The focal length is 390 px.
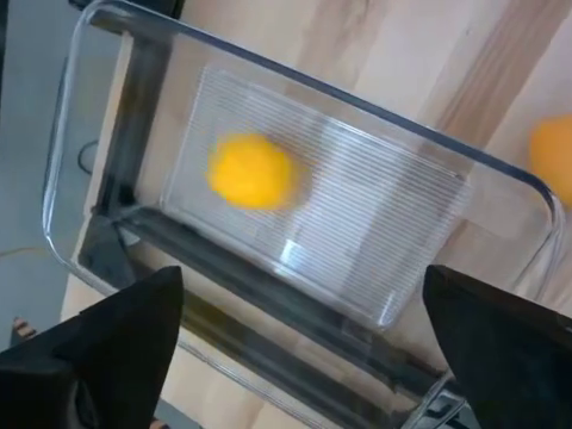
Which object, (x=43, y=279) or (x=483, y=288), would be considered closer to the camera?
(x=483, y=288)

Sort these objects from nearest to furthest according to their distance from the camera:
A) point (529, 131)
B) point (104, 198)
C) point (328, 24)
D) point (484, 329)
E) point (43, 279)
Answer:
1. point (484, 329)
2. point (529, 131)
3. point (328, 24)
4. point (104, 198)
5. point (43, 279)

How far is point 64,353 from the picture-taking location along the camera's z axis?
0.194ft

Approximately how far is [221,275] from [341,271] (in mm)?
92

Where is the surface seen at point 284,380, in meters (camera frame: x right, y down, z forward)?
(-0.002, 0.119, 0.274)

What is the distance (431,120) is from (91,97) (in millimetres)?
240

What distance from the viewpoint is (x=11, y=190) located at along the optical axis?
1582 mm

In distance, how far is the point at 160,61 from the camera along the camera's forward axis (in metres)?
0.276

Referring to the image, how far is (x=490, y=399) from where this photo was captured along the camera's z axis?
81 mm

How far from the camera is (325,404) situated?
272 mm

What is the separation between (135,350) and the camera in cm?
7.6

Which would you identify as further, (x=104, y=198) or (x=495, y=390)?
(x=104, y=198)

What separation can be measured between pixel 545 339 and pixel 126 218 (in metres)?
0.300

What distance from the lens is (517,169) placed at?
147mm

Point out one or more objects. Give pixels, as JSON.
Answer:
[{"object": "clear tray", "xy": [485, 179]}]

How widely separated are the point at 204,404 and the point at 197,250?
157 millimetres

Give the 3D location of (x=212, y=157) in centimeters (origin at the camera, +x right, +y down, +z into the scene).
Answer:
(-5.6, -4.3, 29.3)

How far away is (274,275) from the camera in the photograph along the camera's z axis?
0.297 m
